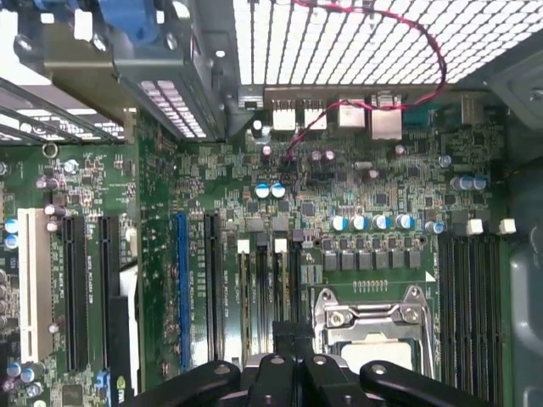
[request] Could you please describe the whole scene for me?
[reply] The photo looks into an open metal computer case holding green circuit boards covered with slots, connectors and small components. A black gripper reaches in from the bottom edge, near a silver metal processor socket. A red and dark twisted cable runs across the perforated metal panel at the top.
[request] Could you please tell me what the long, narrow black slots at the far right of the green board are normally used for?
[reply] They are normally used to hold memory modules.
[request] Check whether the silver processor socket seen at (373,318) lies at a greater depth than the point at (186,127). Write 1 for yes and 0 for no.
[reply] 1
